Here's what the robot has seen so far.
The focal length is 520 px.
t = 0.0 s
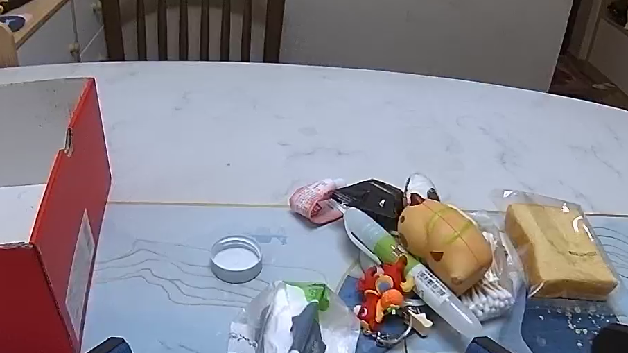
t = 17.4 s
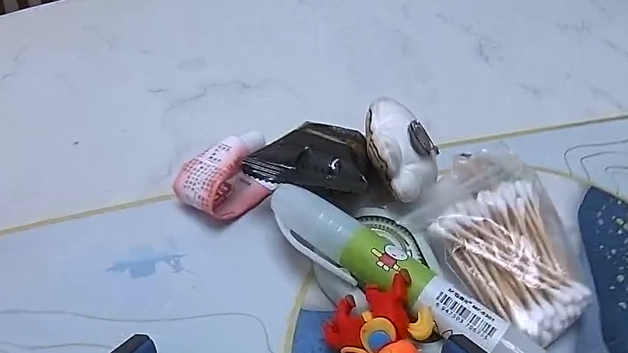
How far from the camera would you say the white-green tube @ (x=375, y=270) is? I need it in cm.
Roughly 19.3 cm.
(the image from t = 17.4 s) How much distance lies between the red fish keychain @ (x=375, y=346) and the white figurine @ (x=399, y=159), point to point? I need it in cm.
They're about 9.3 cm apart.
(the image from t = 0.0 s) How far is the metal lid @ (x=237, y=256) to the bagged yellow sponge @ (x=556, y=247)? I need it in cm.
It's about 26.5 cm.
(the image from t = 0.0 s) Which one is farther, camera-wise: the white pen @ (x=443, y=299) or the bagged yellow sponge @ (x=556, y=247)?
I'd go with the bagged yellow sponge.
